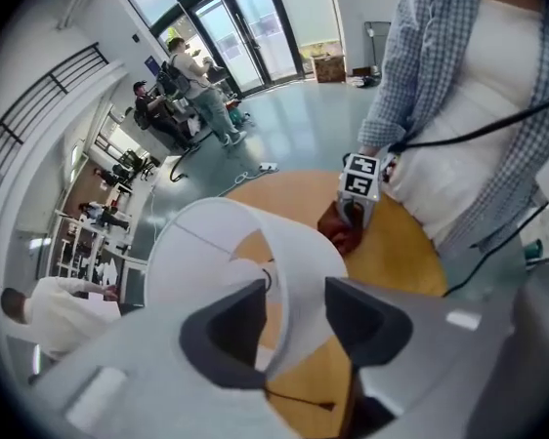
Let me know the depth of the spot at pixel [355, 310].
2.4 in.
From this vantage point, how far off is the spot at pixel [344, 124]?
54.2 in.
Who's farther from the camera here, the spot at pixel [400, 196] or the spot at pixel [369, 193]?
The spot at pixel [400, 196].
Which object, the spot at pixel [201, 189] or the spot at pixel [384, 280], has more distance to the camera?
The spot at pixel [201, 189].
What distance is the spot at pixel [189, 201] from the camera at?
76.1 in.
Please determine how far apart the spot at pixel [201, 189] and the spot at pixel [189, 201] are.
10.1 in.
